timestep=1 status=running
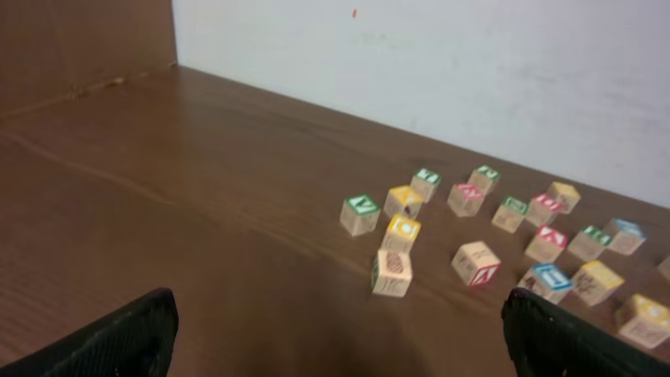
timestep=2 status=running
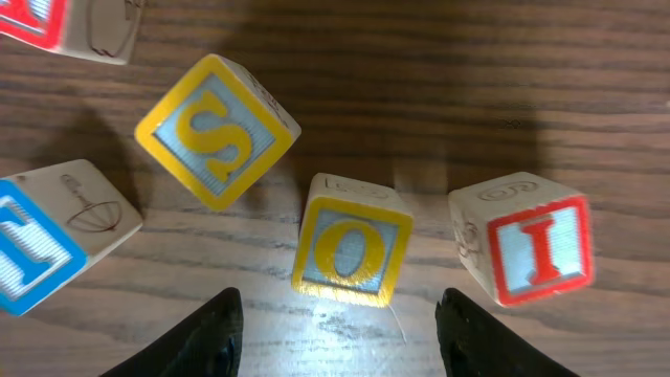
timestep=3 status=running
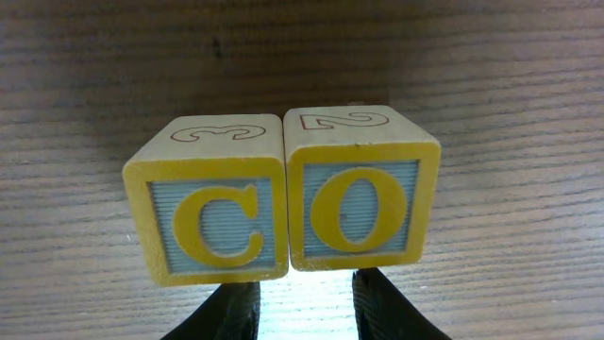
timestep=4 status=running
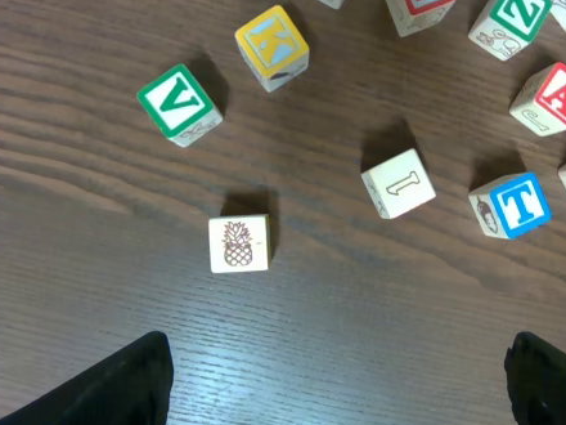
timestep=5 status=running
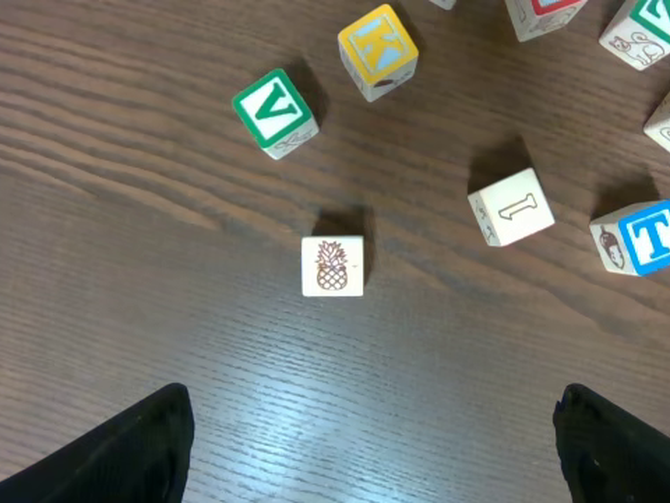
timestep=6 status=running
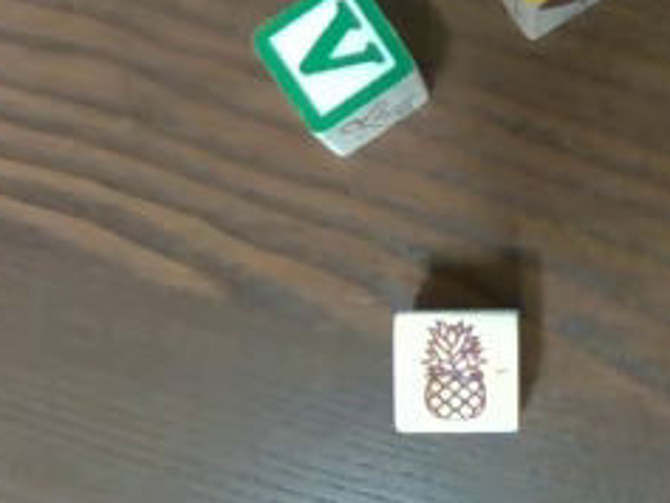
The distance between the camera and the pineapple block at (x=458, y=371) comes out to 22.1 centimeters.
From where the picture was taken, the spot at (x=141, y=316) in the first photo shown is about 8.1 centimeters away.
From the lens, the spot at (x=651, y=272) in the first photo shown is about 40.8 centimeters away.
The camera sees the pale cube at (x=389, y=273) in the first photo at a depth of 30.1 centimeters.
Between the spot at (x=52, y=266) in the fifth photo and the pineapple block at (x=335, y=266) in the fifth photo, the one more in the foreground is the pineapple block at (x=335, y=266) in the fifth photo.
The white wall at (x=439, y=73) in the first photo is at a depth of 55.2 centimeters.
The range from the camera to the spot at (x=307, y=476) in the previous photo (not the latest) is 25.9 centimeters.
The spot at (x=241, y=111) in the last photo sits 27.0 centimeters from the camera.
